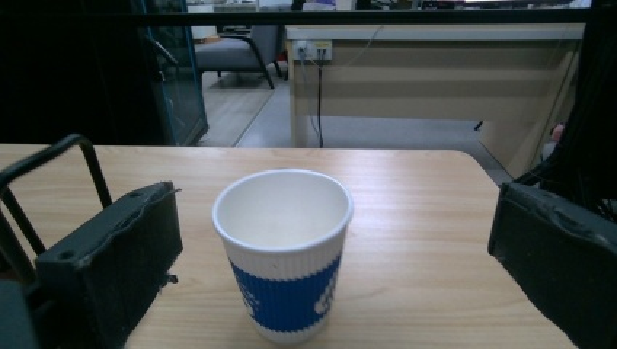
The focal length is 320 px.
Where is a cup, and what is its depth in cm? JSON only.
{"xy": [284, 250], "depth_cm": 15.0}
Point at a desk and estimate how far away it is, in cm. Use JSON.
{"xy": [437, 73], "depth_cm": 138.9}
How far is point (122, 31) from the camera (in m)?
1.25
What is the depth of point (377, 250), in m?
0.28
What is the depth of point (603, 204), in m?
1.11
